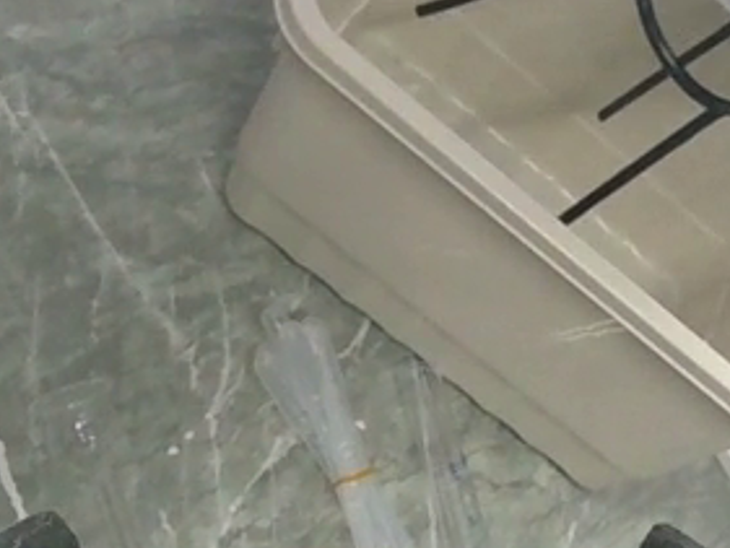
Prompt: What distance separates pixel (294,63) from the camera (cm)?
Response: approximately 44.5 cm

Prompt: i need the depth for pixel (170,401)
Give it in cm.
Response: approximately 48.9 cm

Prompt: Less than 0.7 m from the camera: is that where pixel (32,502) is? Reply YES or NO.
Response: YES

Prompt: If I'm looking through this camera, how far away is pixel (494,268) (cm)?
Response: approximately 46.3 cm

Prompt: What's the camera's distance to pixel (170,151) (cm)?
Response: approximately 55.3 cm

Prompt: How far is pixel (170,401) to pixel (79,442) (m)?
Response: approximately 0.045 m

